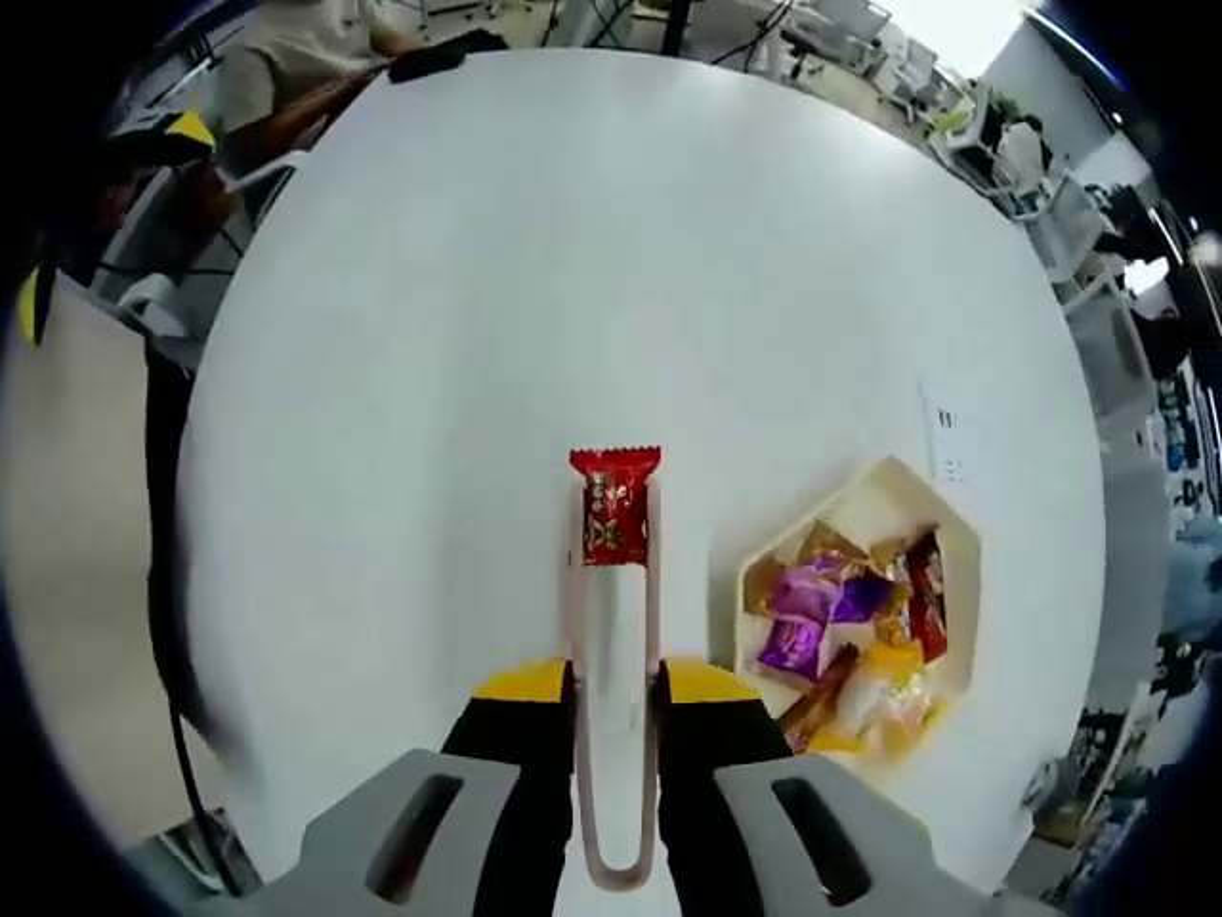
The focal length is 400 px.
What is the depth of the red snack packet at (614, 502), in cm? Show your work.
Actual size: about 3.7 cm
Edges: (614, 449), (614, 564)
Apparent size = 564 - 449 = 115 px
Distance = focal length * actual size / apparent size = 400 * 3.7 / 115 = 12.9 cm
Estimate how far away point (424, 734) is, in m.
0.165
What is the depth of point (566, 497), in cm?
19.7
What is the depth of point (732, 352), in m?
0.222
